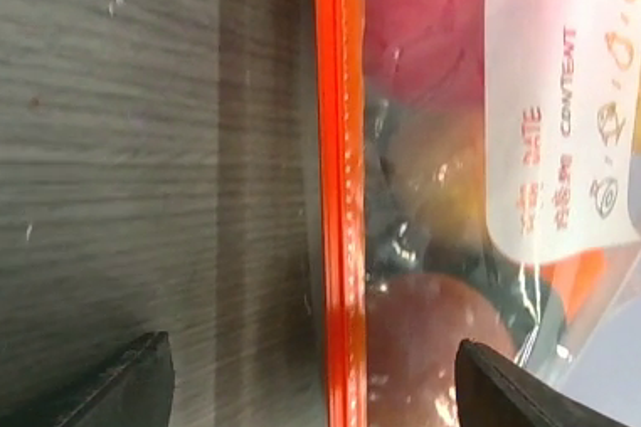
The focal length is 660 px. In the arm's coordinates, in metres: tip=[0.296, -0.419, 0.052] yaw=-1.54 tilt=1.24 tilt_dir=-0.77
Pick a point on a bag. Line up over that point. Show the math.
Bag: at (540, 37)
Where the gripper would land: (191, 334)
Error right in the picture ≈ 0.030 m
Error up in the picture ≈ 0.070 m
Picture right, in the arm's axes = (cos(yaw), sin(yaw)) = (cos(-1.54), sin(-1.54)) = (0.031, -1.000)
Picture up, in the arm's axes = (-sin(yaw), cos(yaw)) = (1.000, 0.031)
Move = error right × picture right + error up × picture up = 0.030 × (0.031, -1.000) + 0.070 × (1.000, 0.031) = (0.071, -0.028) m
Target = tip + move = (0.296, -0.419) + (0.071, -0.028) = (0.367, -0.447) m
Length of the move = √(0.071² + (-0.028)²) = 0.076 m
Lined up before the move (within 0.02 m)? 0.076 ≥ 0.02, so no
